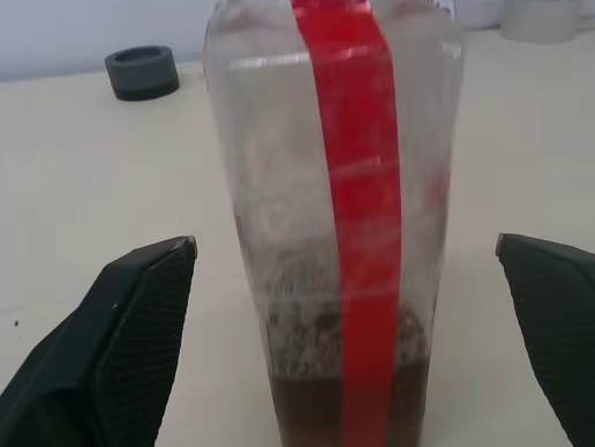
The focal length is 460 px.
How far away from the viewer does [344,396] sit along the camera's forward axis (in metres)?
0.118

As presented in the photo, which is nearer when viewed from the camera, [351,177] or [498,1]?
[351,177]

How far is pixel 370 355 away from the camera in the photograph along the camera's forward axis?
11.1cm

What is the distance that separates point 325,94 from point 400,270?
0.044 m

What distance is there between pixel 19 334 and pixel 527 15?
1.867 feet

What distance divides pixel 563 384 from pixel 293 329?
0.057 m

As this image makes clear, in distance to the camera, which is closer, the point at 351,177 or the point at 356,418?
the point at 351,177

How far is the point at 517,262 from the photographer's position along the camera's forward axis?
0.302 ft

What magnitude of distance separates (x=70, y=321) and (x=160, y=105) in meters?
0.411

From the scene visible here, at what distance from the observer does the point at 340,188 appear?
0.089m

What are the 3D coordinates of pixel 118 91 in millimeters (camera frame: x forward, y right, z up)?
(469, -182, 134)

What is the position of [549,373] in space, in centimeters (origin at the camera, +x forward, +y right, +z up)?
(8.1, 4.6, -2.7)

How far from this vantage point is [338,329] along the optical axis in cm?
10.7

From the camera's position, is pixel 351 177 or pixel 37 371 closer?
pixel 37 371

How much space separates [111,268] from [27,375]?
2.2 cm

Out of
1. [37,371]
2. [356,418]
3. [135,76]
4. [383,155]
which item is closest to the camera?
[37,371]

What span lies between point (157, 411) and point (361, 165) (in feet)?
0.182

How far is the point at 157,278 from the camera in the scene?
0.266 ft

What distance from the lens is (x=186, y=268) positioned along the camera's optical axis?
3.81 inches

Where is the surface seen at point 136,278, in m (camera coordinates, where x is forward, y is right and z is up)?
(0.076, -0.026, -0.009)

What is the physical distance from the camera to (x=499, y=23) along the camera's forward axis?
559 mm

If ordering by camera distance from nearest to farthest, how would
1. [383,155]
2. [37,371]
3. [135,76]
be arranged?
[37,371]
[383,155]
[135,76]

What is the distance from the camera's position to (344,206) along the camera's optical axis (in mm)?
91
